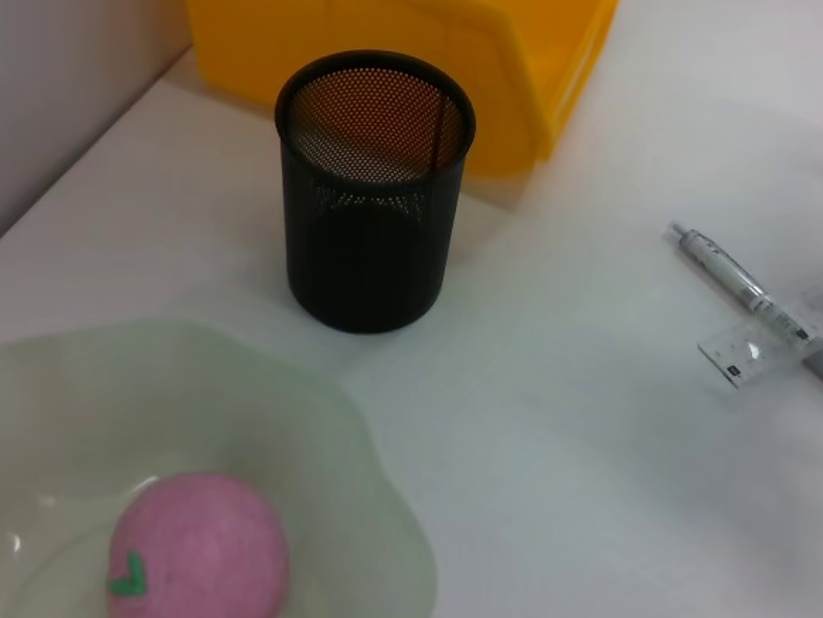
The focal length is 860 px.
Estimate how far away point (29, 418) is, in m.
0.336
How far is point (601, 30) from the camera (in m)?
0.489
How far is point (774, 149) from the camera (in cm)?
51.9
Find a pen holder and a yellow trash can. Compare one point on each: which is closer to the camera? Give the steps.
Pen holder: pixel (376, 189), depth ≈ 33.4 cm
Yellow trash can: pixel (397, 30), depth ≈ 41.3 cm
Comparison: 33.4 < 41.3
Closer to the camera: pen holder
